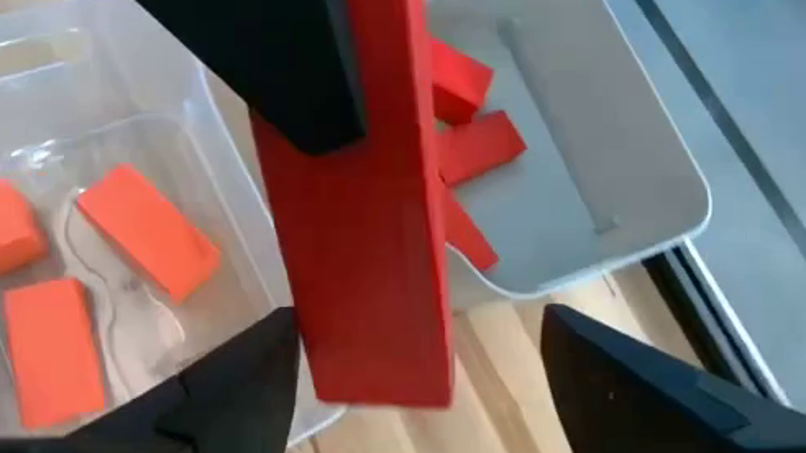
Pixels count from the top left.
the orange-red block seen at (x=61, y=396) overall length - 0.061 metres
distance from the orange-red block seen at (x=61, y=396) to the red block seen at (x=481, y=145) - 0.253 metres
the orange-red block seen at (x=61, y=396) depth estimate - 0.224 metres
